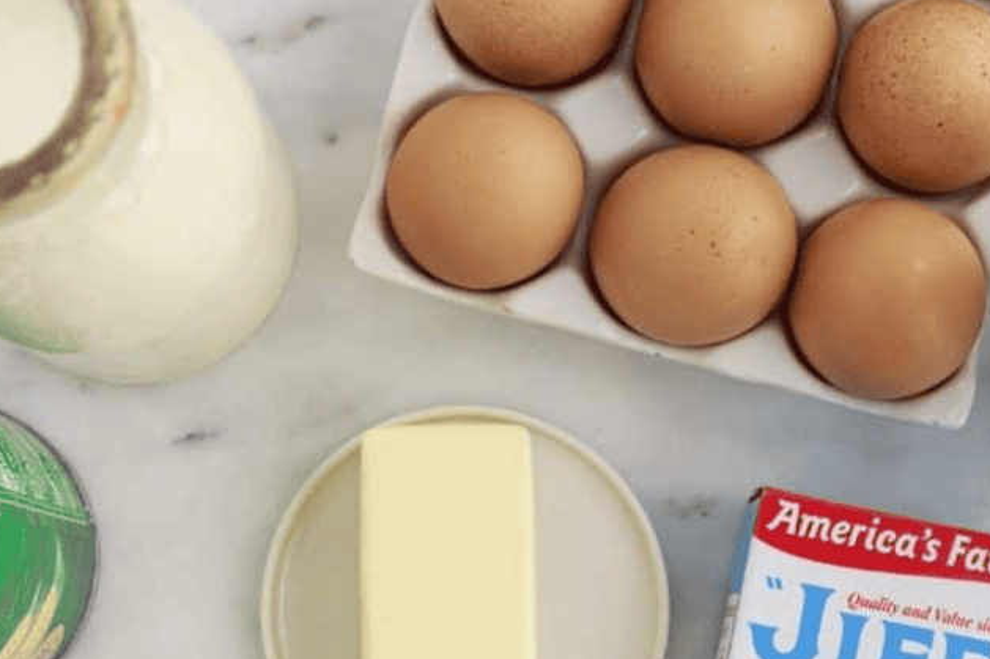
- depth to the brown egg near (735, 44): 47.3 centimeters
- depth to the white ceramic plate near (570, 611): 51.8 centimeters
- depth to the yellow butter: 49.0 centimeters
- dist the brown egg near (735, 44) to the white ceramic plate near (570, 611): 13.3 centimeters
